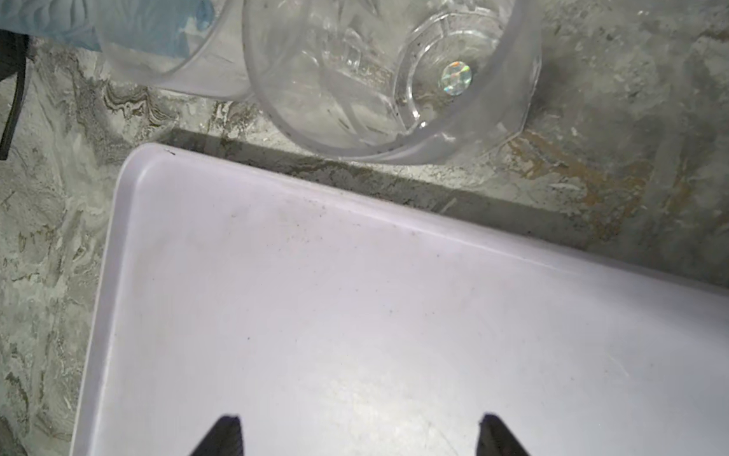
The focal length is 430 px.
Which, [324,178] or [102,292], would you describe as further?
[102,292]

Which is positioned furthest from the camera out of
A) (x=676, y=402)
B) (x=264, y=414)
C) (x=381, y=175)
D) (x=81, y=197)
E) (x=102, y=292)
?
(x=81, y=197)

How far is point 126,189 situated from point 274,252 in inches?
4.90

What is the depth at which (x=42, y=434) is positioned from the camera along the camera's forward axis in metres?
0.335

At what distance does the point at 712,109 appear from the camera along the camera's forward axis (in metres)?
0.143

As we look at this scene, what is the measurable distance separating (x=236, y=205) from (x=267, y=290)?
4.8 centimetres

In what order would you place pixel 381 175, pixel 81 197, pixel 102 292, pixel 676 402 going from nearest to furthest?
pixel 676 402, pixel 381 175, pixel 102 292, pixel 81 197

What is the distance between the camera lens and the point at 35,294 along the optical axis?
1.118ft

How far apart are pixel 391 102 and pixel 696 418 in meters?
0.157

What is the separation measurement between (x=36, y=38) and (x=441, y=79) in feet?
1.206

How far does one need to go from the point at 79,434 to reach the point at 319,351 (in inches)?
7.78

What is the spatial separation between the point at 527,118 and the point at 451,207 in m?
0.046

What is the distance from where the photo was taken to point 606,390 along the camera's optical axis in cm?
15.7

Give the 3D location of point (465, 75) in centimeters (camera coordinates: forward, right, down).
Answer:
(18.3, 4.4, -6.2)

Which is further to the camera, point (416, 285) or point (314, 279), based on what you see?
point (314, 279)

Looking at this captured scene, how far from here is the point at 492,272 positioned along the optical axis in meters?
0.175

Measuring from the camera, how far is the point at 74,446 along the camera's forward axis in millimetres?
293

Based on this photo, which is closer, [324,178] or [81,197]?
[324,178]

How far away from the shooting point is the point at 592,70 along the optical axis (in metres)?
0.160

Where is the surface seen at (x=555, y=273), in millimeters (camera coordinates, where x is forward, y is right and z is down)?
(164, 72, 15)

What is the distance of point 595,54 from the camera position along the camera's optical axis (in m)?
0.159

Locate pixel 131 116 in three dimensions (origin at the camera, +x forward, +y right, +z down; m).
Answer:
(0.289, -0.161, -0.072)

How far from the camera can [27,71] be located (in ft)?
1.173
